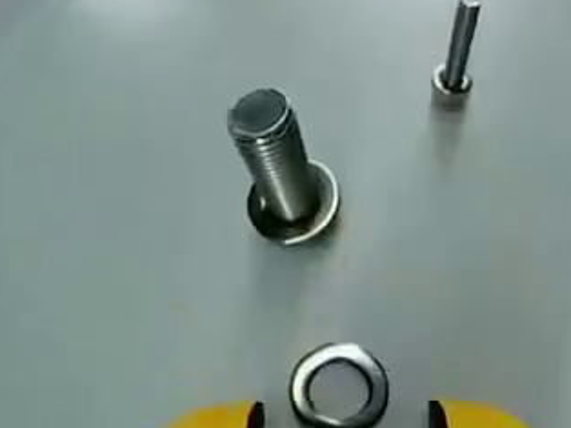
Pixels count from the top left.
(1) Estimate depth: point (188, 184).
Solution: roughly 18.4 cm
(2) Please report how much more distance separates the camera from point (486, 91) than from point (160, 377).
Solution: roughly 2.8 cm
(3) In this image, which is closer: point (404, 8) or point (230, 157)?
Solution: point (230, 157)
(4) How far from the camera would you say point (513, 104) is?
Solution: roughly 16.9 cm
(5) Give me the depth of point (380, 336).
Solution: roughly 13.7 cm
